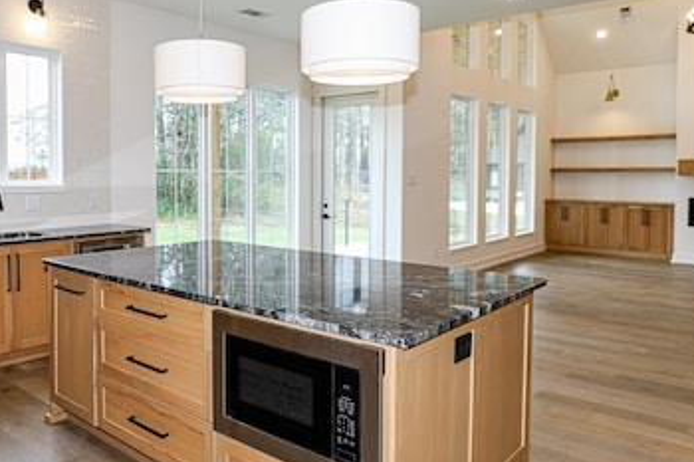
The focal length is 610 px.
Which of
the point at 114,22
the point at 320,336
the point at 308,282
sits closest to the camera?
the point at 320,336

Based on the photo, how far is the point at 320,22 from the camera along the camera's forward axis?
83.9 inches

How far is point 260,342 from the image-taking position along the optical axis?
2115 millimetres

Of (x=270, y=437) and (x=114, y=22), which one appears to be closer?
(x=270, y=437)

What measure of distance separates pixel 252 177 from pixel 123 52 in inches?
76.8

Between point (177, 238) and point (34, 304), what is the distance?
1.85 meters

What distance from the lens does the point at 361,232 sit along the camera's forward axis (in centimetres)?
716

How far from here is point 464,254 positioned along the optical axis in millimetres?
8212

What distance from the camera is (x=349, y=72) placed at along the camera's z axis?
2392 mm

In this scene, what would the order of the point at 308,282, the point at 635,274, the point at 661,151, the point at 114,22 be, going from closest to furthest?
the point at 308,282 < the point at 114,22 < the point at 635,274 < the point at 661,151

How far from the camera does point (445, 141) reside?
763cm

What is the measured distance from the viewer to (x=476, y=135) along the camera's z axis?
8.38 metres

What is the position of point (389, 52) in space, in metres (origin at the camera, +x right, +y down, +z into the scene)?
(0.14, -0.62, 2.13)

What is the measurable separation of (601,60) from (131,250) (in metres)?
9.18

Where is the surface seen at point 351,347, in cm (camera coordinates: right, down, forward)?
(0, 35, 191)

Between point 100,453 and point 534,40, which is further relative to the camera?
point 534,40

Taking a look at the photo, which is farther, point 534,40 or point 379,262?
point 534,40

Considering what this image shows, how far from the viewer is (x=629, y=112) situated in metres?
10.4

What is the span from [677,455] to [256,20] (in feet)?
15.3

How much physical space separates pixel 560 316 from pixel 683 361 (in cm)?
133

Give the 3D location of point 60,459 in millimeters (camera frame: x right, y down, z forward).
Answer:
(-1326, 1053, 2716)

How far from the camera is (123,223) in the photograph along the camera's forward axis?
5.09 m

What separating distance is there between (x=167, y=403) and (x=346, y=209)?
16.1ft
